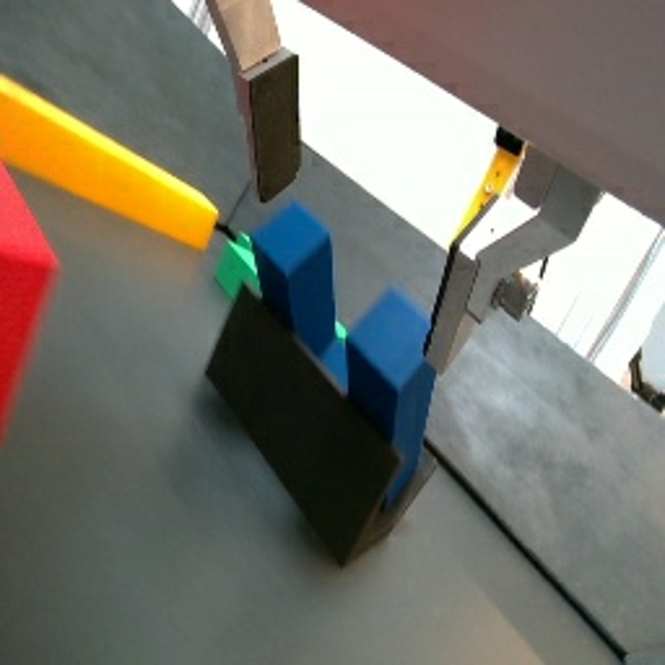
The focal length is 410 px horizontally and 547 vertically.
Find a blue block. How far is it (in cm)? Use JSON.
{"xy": [294, 250], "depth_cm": 20.1}
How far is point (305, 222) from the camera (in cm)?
21.0
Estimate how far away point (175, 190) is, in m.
0.387
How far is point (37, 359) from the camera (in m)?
0.165
